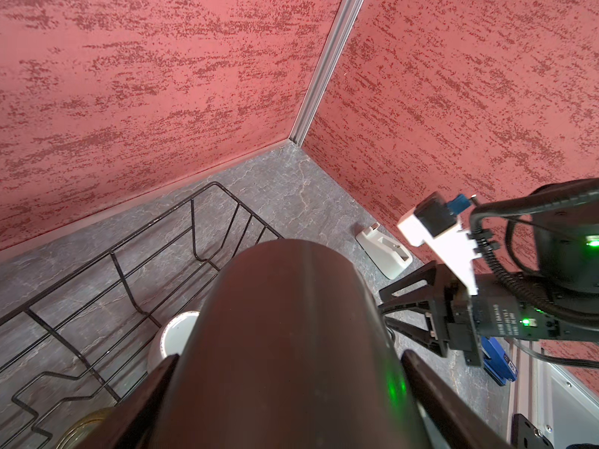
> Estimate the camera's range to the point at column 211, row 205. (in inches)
19.5 inches
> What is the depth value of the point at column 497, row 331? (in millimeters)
243 millimeters
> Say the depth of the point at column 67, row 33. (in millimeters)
240 millimeters
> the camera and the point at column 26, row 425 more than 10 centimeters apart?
yes
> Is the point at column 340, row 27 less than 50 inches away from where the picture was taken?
yes
